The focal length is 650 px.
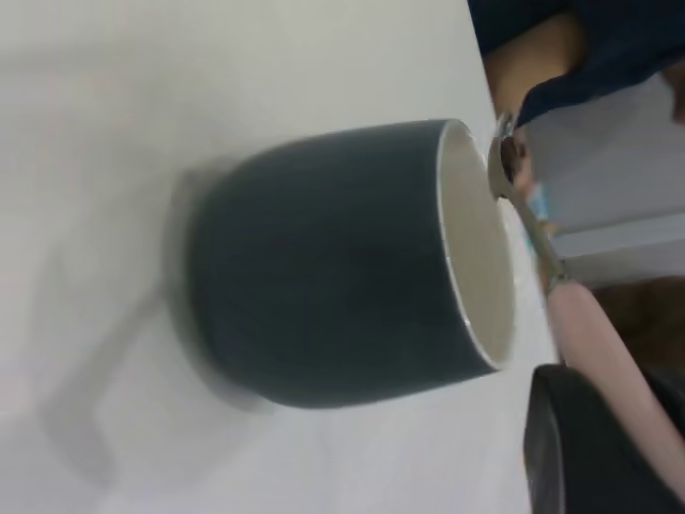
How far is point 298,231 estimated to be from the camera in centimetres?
18.8

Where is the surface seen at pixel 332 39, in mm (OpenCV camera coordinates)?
(-10, -125, 364)

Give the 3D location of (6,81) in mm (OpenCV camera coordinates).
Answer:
(-88, -47, 171)

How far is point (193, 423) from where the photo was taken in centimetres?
21.0

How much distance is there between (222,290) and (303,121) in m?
0.139

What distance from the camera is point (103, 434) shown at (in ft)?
0.586

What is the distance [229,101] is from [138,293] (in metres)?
0.098

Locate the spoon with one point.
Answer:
[584, 320]

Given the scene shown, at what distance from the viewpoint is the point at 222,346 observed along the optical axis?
0.210 metres

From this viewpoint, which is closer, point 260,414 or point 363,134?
point 363,134

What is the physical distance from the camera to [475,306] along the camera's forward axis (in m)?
0.225

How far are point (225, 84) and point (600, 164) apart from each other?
1114 mm

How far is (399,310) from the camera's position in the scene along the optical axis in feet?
0.586

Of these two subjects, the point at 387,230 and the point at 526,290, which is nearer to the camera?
the point at 387,230

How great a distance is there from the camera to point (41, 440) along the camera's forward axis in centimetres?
16.2

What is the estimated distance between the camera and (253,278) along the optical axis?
19.5 cm

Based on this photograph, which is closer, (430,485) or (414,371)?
(414,371)

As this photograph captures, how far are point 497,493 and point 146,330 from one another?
1.184ft
